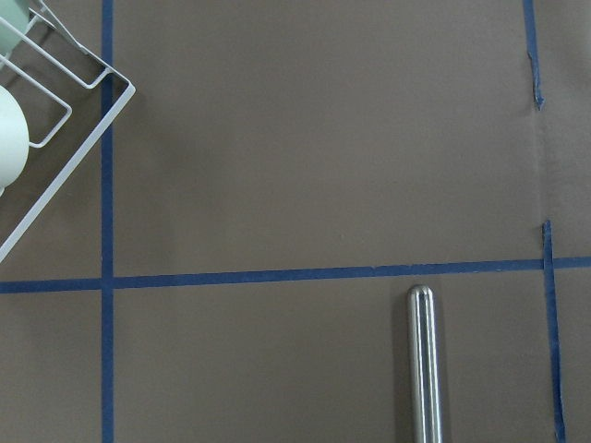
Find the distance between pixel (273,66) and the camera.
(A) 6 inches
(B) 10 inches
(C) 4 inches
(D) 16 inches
(D)
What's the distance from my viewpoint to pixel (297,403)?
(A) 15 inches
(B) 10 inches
(A)
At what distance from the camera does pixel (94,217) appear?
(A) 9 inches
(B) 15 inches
(B)
